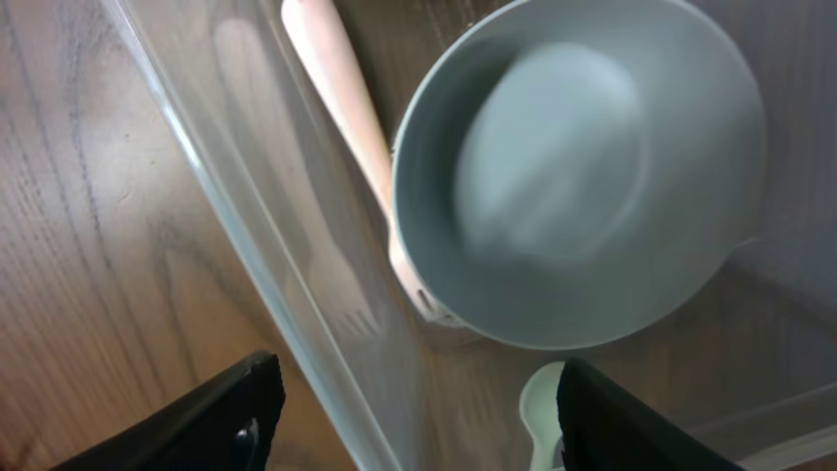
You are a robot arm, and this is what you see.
Q: left or right of the gripper, the container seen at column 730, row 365? Tell me briefly.
A: From what I can see, right.
Q: Quick one: lateral offset from the jaws to the white utensil handle seen at column 315, row 28, in mm? Tell me briefly.
A: From here, 41 mm left.
Q: How far back from the lens is the white utensil handle seen at column 315, row 28, in mm? Tell me briefly.
A: Approximately 174 mm.
Q: How far is the white utensil handle seen at column 315, row 28 displaced vertically from the end effector's aim, in the end effector frame, in mm? Tell me briefly.
A: That's 76 mm up, gripper frame.
Q: How far into the scene is the container, counting from the camera, in mm? Tell me briefly.
A: Roughly 237 mm.
